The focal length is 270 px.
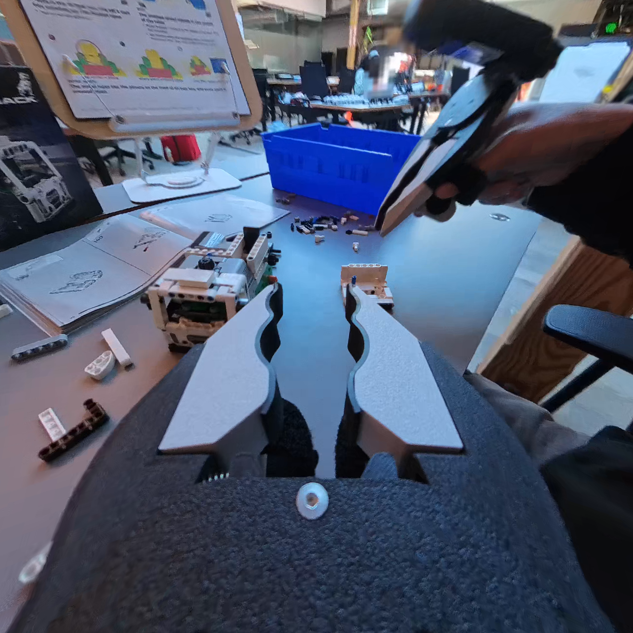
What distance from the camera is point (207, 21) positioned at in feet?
1.550

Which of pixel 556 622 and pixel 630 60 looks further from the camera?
pixel 630 60

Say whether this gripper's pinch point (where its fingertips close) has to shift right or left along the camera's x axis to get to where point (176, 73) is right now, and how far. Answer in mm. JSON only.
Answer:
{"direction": "left", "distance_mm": 239}

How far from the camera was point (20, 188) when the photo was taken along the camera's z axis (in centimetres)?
36.8

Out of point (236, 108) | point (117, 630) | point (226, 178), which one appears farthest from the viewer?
point (226, 178)

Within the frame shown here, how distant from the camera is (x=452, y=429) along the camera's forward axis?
6.7 centimetres

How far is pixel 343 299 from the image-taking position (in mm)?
310

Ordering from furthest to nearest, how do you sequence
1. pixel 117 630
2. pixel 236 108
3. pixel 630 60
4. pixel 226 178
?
pixel 630 60 > pixel 226 178 > pixel 236 108 > pixel 117 630

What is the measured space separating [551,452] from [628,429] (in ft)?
0.540

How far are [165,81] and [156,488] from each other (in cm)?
62.1

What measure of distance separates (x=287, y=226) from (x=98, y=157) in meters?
1.913

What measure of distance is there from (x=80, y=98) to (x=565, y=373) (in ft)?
4.049

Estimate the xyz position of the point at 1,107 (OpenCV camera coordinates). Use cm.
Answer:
(-39.6, -26.3, 33.4)

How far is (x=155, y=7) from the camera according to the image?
0.431 meters

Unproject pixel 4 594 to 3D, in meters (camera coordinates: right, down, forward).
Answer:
(-0.156, 0.139, 0.133)

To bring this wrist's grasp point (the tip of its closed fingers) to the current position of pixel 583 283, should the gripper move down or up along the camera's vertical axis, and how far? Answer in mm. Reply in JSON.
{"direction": "up", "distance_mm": 66}

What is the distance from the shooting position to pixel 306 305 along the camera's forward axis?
0.301 m

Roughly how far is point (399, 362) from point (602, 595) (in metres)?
0.214

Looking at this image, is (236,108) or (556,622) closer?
(556,622)

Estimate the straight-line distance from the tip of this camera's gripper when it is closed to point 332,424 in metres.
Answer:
0.108

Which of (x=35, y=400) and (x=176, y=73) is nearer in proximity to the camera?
(x=35, y=400)

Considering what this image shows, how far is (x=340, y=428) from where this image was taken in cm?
19.9

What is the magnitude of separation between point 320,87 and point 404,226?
3.922m

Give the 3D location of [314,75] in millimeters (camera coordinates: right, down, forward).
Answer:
(-26, -2971, 3276)

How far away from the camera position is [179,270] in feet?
0.761

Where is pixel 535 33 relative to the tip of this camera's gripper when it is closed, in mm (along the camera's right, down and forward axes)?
(167, -202, 50)

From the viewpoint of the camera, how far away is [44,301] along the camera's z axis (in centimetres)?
28.7
